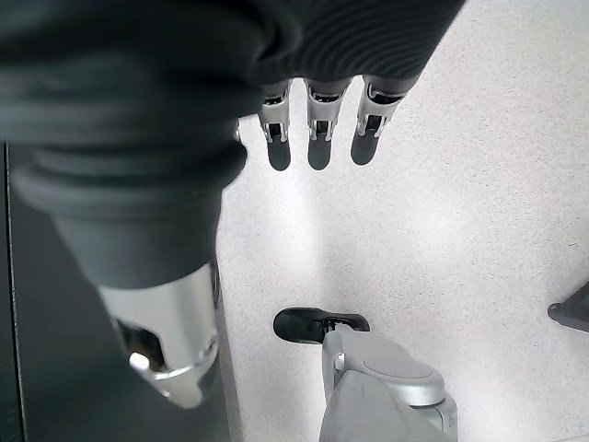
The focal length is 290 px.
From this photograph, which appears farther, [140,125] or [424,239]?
[424,239]

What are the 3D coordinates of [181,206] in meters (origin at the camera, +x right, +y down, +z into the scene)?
(-0.021, -0.006, 0.063)

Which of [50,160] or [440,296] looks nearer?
[50,160]

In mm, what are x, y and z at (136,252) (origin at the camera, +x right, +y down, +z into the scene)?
(-32, 4, 65)

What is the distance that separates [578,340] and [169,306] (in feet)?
2.39

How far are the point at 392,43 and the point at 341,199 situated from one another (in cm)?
51.9

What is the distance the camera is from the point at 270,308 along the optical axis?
57.7 centimetres

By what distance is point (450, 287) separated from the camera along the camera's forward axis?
0.55m

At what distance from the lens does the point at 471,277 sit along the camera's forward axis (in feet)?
1.79

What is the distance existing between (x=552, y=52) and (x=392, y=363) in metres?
0.71

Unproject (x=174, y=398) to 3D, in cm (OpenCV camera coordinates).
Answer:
(-3.7, 5.7, 10.3)

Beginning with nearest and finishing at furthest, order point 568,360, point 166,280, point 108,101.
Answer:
point 108,101 < point 166,280 < point 568,360

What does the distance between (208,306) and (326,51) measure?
2.99 inches

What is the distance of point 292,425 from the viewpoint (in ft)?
1.81

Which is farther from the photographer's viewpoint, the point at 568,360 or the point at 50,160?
the point at 568,360

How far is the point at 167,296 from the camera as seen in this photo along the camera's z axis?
7.4 cm

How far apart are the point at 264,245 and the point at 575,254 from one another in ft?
1.88

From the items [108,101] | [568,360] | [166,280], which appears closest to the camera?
[108,101]

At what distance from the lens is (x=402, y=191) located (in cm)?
57.2

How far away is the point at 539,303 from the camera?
527 mm

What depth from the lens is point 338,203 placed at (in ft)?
1.91

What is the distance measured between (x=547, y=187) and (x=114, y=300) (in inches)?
28.41

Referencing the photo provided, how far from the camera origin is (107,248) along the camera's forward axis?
64 millimetres
